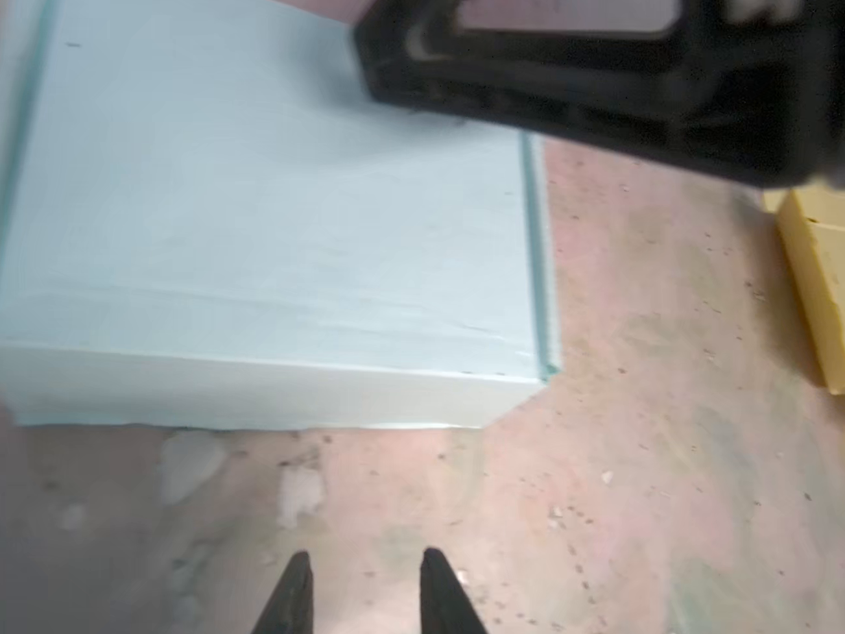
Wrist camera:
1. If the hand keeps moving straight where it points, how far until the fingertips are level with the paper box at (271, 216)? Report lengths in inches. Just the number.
2.1
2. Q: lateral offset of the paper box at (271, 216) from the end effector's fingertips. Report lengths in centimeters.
left 2.3
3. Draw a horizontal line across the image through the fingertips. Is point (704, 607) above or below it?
below
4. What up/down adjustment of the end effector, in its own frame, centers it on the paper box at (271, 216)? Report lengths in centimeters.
up 5.8
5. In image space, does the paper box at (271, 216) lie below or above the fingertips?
above
